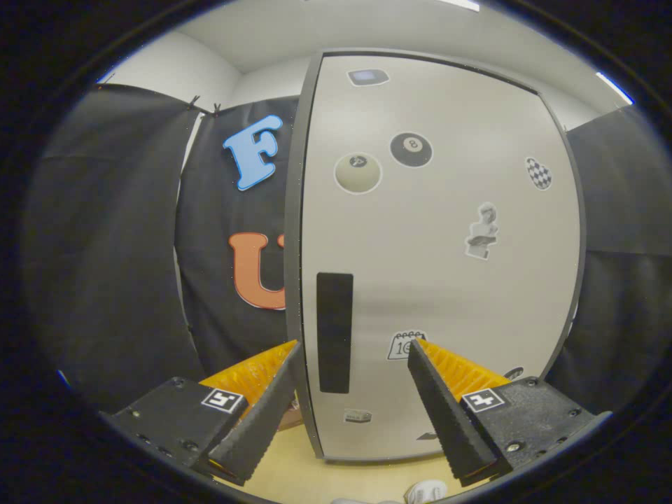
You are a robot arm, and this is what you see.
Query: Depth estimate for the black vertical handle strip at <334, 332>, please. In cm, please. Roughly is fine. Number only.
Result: 21
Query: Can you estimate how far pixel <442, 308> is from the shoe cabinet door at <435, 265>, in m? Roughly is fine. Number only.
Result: 0.05
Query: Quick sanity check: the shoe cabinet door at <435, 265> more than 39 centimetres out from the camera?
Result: No
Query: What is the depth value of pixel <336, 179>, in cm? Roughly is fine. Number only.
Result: 20
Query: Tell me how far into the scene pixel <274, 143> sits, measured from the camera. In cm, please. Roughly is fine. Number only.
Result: 92
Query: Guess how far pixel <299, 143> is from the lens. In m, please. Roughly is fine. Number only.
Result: 0.21
